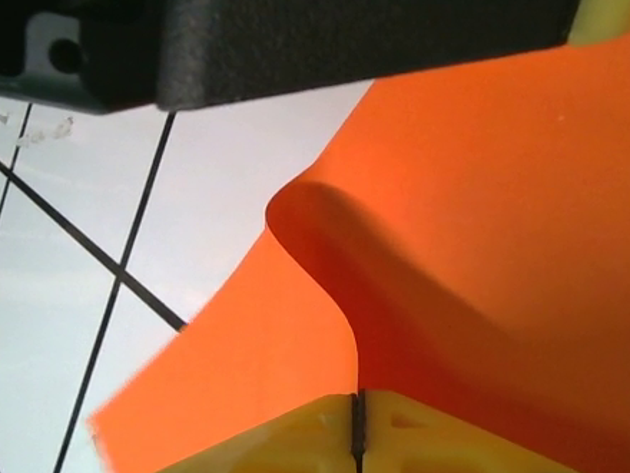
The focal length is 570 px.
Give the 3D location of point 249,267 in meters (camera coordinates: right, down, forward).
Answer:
(-0.016, 0.008, 0.143)

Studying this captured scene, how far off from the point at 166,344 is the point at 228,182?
5.0cm

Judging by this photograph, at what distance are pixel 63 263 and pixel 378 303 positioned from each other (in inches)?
5.40

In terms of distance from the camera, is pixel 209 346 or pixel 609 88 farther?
pixel 209 346

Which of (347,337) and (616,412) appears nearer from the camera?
(616,412)

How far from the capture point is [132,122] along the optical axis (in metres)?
0.186

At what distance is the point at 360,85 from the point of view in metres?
0.127

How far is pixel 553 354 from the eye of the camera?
0.303 ft

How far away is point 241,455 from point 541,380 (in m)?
0.052

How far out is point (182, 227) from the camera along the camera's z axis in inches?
6.44

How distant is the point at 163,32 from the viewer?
0.048 metres

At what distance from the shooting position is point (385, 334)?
0.113 m

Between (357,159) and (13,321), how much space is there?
0.172 metres

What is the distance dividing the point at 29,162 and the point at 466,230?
19.5 cm

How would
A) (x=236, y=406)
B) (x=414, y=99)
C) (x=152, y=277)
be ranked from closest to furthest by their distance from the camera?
(x=414, y=99) → (x=236, y=406) → (x=152, y=277)

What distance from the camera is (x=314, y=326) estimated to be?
4.93 inches

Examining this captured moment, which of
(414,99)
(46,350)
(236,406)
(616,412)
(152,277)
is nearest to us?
(616,412)

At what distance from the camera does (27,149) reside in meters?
0.236

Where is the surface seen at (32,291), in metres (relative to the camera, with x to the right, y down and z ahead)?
(-0.107, 0.021, 0.221)

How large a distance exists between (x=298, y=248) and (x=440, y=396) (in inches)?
1.78

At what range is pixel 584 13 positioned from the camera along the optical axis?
46mm

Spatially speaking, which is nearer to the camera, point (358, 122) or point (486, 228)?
point (486, 228)

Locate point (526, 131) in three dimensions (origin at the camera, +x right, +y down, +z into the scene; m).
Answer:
(0.038, -0.019, 0.098)
